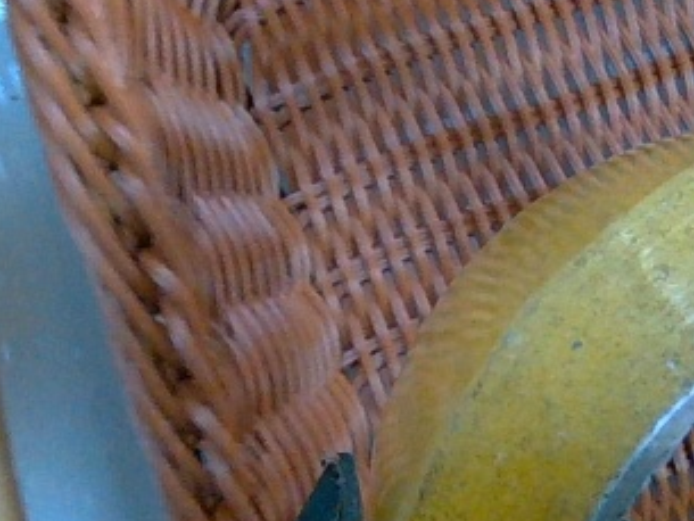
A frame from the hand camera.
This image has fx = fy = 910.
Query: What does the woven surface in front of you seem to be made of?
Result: Wicker or a similar woven material
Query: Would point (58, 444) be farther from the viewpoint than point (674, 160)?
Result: yes
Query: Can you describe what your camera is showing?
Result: A close view of a reddish-brown woven basket with a braided rim, with a curved yellow object lying in it and a dark pointed tip at the bottom edge.
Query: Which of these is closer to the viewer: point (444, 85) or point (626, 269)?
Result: point (626, 269)
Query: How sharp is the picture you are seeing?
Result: It is somewhat soft and grainy, with some blur, though the weave can still be made out.
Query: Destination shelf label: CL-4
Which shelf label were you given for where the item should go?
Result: CL-4
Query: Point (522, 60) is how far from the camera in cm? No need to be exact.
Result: 21 cm
